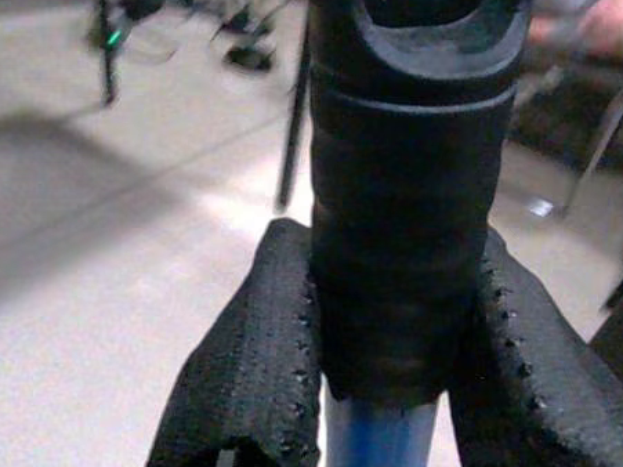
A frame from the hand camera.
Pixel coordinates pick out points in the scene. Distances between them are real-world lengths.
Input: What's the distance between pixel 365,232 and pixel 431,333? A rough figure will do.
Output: 18 millimeters
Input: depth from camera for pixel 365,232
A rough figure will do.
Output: 67 millimeters
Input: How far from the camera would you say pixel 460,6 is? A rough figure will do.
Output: 62 millimeters
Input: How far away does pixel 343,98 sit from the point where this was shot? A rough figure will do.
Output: 61 millimeters
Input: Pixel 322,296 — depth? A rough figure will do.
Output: 78 millimeters
